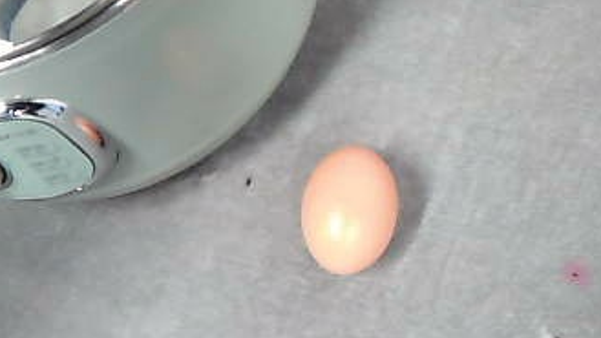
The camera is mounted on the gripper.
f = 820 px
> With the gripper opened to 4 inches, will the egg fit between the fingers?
yes
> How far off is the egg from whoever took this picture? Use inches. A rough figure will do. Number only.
14
